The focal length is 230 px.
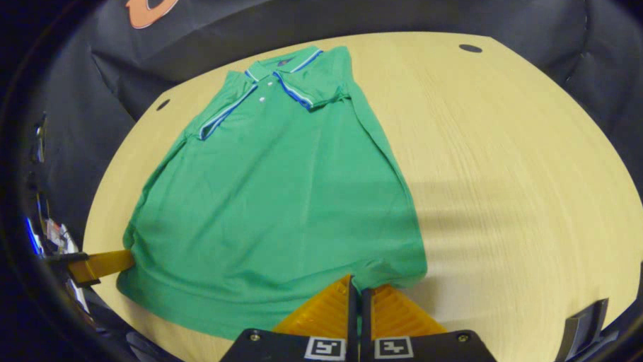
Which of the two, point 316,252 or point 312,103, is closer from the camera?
point 316,252

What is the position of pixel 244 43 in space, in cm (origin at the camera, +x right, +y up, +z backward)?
(-24.6, 44.9, -52.2)

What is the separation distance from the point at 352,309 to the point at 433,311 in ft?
0.265

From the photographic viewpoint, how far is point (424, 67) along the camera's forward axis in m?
0.319

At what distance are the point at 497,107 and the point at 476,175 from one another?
0.152 metres

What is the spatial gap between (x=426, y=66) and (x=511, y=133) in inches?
8.34

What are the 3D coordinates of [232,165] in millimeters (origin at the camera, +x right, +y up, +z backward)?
(-114, 23, -272)

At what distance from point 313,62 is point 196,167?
1.046 ft

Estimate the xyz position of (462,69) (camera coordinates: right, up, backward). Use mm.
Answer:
(238, 228, -297)

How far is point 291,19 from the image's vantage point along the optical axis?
1.491 ft

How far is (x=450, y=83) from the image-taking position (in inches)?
10.97

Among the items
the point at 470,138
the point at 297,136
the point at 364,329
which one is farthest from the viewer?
the point at 297,136

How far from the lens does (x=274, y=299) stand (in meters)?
0.163

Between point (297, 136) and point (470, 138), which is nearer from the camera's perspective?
point (470, 138)

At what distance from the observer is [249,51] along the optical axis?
55.2 cm

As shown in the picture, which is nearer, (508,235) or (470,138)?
(508,235)

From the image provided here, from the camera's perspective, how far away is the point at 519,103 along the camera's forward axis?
222mm

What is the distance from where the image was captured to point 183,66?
22.27 inches

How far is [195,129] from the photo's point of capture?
0.339 meters

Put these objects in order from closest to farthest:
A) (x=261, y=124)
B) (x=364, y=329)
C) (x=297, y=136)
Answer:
(x=364, y=329) → (x=297, y=136) → (x=261, y=124)

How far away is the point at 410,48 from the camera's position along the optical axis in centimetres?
37.7

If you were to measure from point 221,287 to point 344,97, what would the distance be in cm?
30.1
